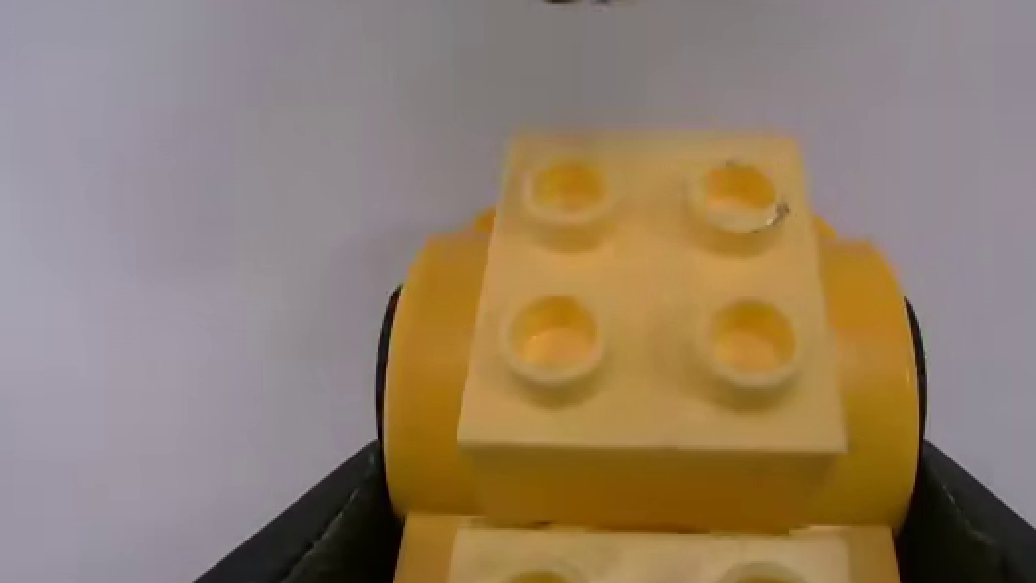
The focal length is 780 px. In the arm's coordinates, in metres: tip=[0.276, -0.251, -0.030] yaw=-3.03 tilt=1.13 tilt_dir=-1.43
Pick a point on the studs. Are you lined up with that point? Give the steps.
Studs: pixel (558, 338)
Going straight down, the gripper lands at: (635, 488)
Gap right in the image ≈ -0.005 m
Gap up in the image ≈ 0.003 m
Image right, in the arm's axes = (cos(yaw), sin(yaw)) = (cos(-3.03), sin(-3.03)) = (-0.994, -0.111)
Image up, in the arm's axes = (-sin(yaw), cos(yaw)) = (0.111, -0.994)
Move = gap right × image right + gap up × image up = -0.005 × (-0.994, -0.111) + 0.003 × (0.111, -0.994) = (0.005, -0.002) m
Goal = tip + move = (0.276, -0.251) + (0.005, -0.002) = (0.281, -0.253) m
Length of the move = √(0.005² + (-0.002)²) = 0.005 m
Lined up (within 0.02 m)? 0.005 < 0.02, so yes
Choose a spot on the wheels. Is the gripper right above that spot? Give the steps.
Wheels: pixel (439, 382)
Going straight down, the gripper lands at: (635, 488)
Gap right in the image ≈ -0.017 m
Gap up in the image ≈ 0.002 m
Image right, in the arm's axes = (cos(yaw), sin(yaw)) = (cos(-3.03), sin(-3.03)) = (-0.994, -0.111)
Image up, in the arm's axes = (-sin(yaw), cos(yaw)) = (0.111, -0.994)
Move = gap right × image right + gap up × image up = -0.017 × (-0.994, -0.111) + 0.002 × (0.111, -0.994) = (0.017, 0.000) m
Goal = tip + move = (0.276, -0.251) + (0.017, 0.000) = (0.293, -0.251) m
Length of the move = √(0.017² + 0.000²) = 0.017 m
Lined up (within 0.02 m)? 0.017 < 0.02, so yes
